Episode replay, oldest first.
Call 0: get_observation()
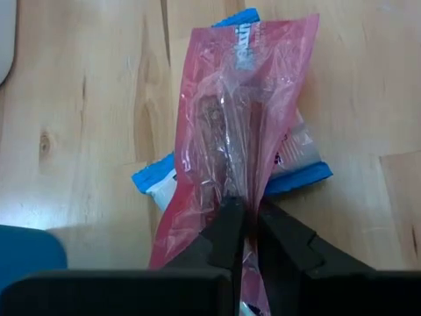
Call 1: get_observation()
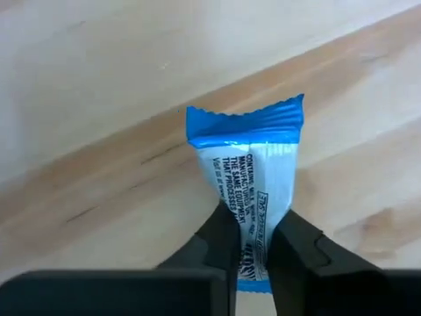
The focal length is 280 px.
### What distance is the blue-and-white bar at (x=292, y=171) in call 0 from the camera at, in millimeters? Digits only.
107

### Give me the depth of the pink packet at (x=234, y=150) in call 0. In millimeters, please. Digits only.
103

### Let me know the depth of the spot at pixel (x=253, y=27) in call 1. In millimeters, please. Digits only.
95

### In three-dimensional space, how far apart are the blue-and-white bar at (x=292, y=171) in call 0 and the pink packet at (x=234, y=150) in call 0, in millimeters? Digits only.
24

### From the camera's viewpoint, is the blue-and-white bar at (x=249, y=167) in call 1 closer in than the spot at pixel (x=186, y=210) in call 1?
yes

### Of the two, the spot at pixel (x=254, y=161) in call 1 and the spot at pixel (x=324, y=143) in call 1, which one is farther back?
spot at pixel (x=324, y=143) in call 1

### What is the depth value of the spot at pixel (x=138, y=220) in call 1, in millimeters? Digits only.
121

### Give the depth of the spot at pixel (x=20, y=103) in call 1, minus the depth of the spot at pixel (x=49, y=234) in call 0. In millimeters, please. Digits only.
-58

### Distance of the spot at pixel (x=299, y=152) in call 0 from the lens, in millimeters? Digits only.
106

